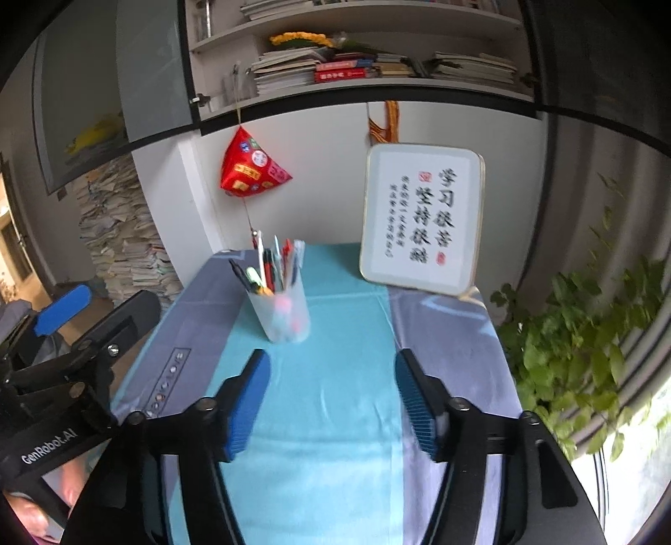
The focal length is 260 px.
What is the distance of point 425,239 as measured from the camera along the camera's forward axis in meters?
0.385

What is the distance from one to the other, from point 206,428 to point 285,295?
0.801ft

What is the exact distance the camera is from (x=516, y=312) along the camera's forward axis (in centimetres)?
55.5

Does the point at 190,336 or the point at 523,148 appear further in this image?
the point at 523,148

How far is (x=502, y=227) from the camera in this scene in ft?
2.204

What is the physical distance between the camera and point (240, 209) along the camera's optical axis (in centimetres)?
75.5

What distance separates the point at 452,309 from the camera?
14.37 inches

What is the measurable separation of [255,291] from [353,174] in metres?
0.491

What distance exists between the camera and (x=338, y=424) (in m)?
0.253

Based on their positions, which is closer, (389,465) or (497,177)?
(389,465)

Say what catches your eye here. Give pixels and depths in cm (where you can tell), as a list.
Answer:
- green plant (587,336)
- pen cup (282,314): 32.0 cm

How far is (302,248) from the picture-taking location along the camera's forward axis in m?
0.310

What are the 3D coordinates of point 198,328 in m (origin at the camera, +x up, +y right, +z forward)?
(-0.072, -0.233, 0.397)

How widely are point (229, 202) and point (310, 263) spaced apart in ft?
1.407

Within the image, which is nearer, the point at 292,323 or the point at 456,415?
the point at 456,415

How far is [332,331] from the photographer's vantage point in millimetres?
365

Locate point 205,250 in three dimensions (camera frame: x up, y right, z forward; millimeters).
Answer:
(122, -438, 801)

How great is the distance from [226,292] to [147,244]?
0.813 meters
